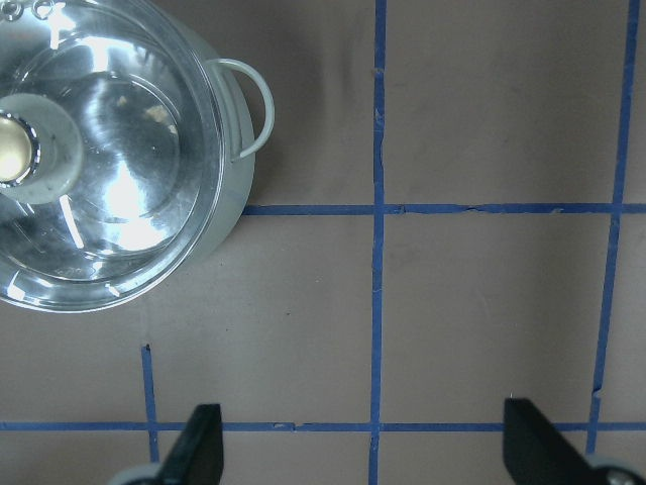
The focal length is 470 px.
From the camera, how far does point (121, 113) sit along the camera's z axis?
38.2 centimetres

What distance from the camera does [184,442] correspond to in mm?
121

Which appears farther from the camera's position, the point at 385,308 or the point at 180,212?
the point at 385,308

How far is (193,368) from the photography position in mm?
501

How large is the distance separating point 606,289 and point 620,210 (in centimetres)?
8.1

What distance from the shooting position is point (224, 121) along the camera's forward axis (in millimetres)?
334

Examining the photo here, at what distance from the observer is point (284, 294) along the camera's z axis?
0.485 m

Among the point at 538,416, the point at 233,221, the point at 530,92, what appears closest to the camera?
the point at 538,416

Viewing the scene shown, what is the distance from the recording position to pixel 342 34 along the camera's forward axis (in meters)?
0.440

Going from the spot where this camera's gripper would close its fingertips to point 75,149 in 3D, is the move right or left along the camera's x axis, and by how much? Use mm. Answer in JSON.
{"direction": "left", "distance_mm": 171}

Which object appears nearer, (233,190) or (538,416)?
(538,416)

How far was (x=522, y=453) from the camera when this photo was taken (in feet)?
0.433

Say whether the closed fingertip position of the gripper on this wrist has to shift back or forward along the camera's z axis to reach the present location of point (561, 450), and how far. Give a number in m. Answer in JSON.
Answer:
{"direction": "back", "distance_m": 0.046}

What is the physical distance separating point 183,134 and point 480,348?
1.179 feet

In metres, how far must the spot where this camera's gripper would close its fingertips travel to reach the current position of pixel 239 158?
0.235

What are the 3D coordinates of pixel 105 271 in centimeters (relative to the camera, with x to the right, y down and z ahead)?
(-17.2, 2.2, 36.7)

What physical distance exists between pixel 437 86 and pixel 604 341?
0.313 metres

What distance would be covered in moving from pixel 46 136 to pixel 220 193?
11.2 cm

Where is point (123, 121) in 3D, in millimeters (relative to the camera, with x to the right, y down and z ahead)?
(-165, -99, 384)

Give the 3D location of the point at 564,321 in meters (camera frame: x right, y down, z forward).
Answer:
(0.247, 0.082, 0.484)

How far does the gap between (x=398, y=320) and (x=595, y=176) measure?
0.787 feet

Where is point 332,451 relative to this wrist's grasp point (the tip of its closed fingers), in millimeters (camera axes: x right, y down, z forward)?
(-4, 170, 353)

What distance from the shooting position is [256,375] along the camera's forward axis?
0.501 meters

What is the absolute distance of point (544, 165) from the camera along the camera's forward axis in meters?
0.457

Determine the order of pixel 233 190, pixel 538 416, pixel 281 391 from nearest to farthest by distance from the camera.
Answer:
pixel 538 416
pixel 233 190
pixel 281 391

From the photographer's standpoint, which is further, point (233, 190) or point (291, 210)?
point (291, 210)

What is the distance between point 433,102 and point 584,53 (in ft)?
0.483
